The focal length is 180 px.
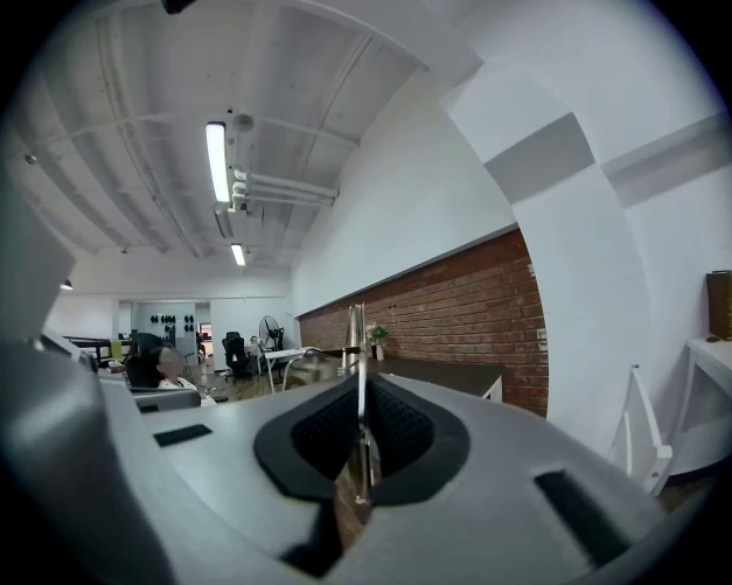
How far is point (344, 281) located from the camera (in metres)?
2.037

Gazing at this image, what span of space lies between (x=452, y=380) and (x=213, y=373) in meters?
5.912

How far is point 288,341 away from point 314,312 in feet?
7.134

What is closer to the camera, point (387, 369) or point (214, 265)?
point (387, 369)

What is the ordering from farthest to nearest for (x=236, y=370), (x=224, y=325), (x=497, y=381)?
(x=224, y=325)
(x=236, y=370)
(x=497, y=381)

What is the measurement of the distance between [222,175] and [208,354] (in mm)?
5221

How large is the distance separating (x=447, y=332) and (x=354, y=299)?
1265 millimetres

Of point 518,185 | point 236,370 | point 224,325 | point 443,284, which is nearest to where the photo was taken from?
point 518,185

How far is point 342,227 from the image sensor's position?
204.1cm

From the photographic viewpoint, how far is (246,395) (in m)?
2.513

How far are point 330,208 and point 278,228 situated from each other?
63.10 inches

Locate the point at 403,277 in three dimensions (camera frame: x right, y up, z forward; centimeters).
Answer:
(30.6, 12.4, 141.8)

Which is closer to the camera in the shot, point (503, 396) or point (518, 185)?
point (518, 185)

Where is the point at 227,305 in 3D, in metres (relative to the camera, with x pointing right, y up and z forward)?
(-3.975, -0.395, 4.283)

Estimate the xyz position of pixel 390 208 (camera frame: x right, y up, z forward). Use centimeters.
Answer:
(19.4, 66.3, 129.8)

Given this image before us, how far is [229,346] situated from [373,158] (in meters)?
4.449

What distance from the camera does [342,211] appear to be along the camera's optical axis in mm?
2022

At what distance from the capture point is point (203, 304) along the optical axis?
431.1 centimetres

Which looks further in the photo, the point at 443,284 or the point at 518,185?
the point at 443,284

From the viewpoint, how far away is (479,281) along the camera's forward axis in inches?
35.29

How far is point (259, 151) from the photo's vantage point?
5.309 feet

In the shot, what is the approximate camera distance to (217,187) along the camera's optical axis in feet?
5.125

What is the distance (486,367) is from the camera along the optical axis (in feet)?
2.699
